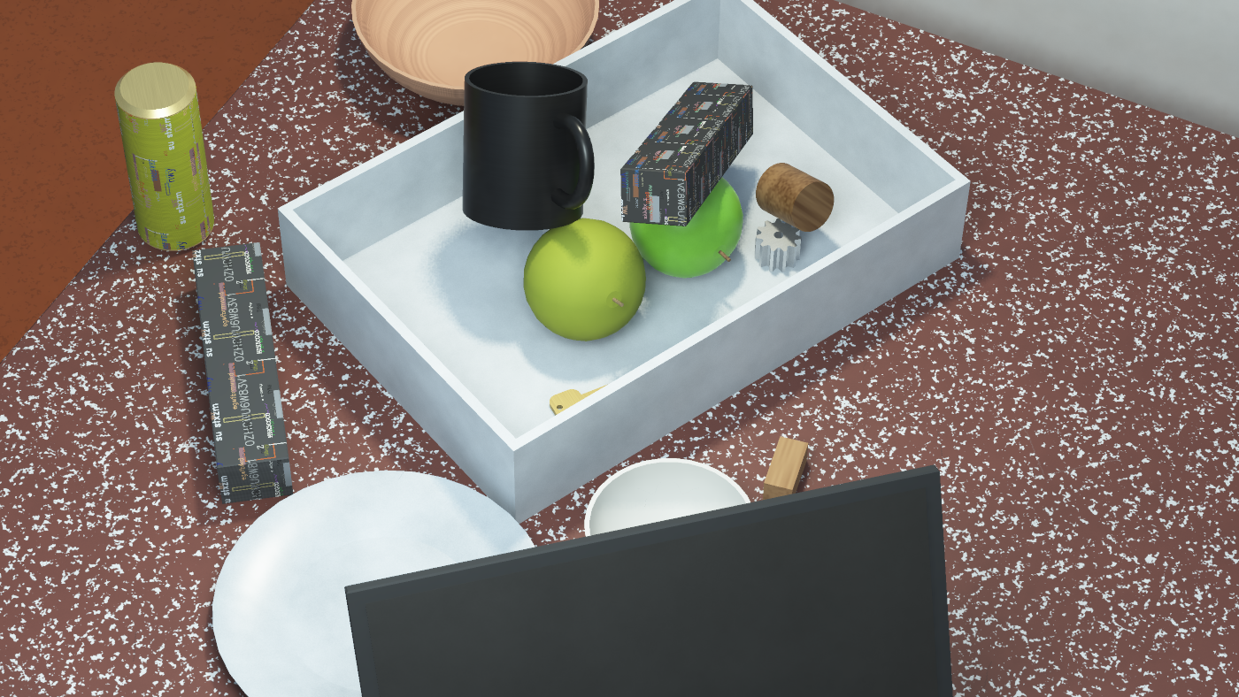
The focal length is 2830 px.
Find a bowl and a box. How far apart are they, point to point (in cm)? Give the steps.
Bowl: pixel (467, 37), depth ≈ 207.8 cm
Box: pixel (687, 154), depth ≈ 180.3 cm
Gap in the image plane ≈ 18.7 cm
Depth gap = 207.8 - 180.3 = 27.5 cm
Distance = sqrt(gap in the image plane^2 + depth gap^2) = sqrt(18.7^2 + 27.5^2) = 33.3 cm
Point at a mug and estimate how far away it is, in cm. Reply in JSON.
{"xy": [526, 146], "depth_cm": 181.3}
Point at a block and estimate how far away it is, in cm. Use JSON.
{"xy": [785, 468], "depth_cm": 179.7}
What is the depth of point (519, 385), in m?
1.86
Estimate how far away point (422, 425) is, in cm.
183.7
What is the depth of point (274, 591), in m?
1.74
